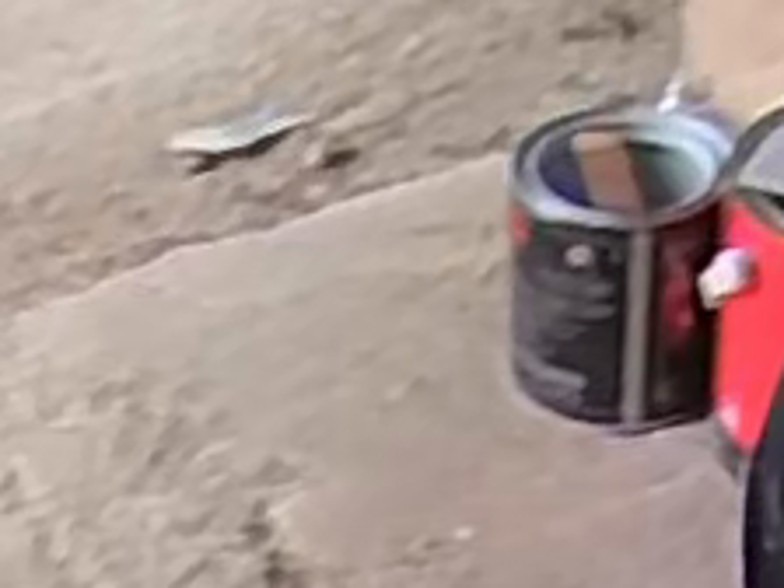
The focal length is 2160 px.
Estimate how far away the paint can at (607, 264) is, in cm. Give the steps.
Edge pixels: (627, 100), (597, 427)
Physical size ≈ 16.9 cm
Apparent size = √((627 - 597)² + (427 - 100)²) = 328 px
Distance from the camera = focal length × physical size / apparent size = 2160 × 16.9 / 328 = 111.3 cm
